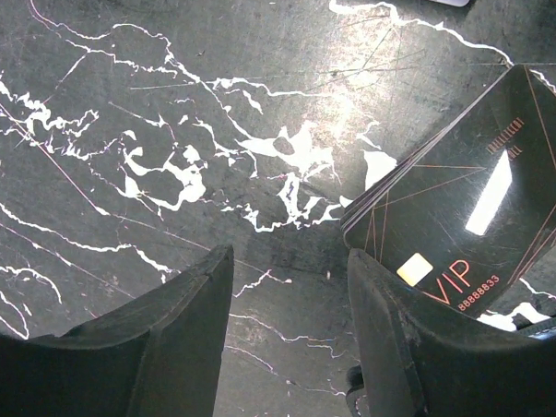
What is the distance between the camera and the spot at pixel (510, 5) (m)?
0.14m

How far off is the spot at pixel (446, 231) from the spot at pixel (462, 74) (m)?
0.06m

How far off is the spot at pixel (398, 287) from the spot at pixel (290, 47) (m)?
0.11m

What is the depth value of the spot at pixel (462, 74) (m)?
0.15m

Are the camera and the spot at pixel (269, 258) separated by more than 0.13m? Write 1 for yes and 0 for no.
1

Quick sanity check: the spot at pixel (398, 287) more than 0.2m out from the camera? Write 1 for yes and 0 for no.
0

Find the distance between the spot at pixel (1, 141) and the camera. [m]
0.20m

Does the spot at pixel (446, 231) lie beyond 0.26m of the camera? Write 1 for yes and 0 for no.
0

